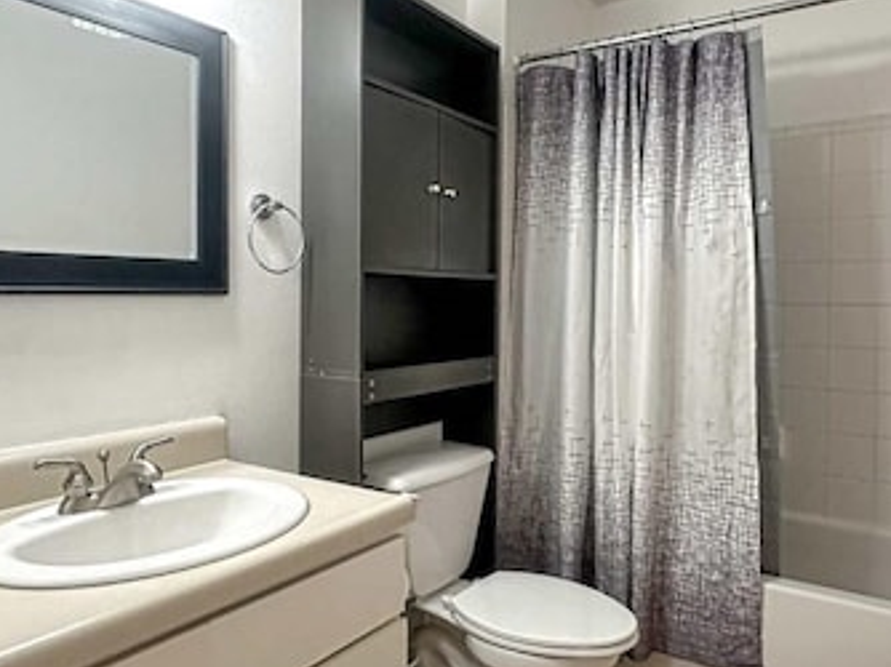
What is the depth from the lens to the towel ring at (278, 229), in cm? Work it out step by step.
Opposite edges: (273, 195), (273, 276)
Physical span parallel to the image plane ≈ 19.0 cm
Span in the image = 276 − 195 = 81 px
Focal length ≈ 660 px
Depth = focal length × physical span ÷ span in the image = 660 × 19.0 ÷ 81 = 154.8 cm
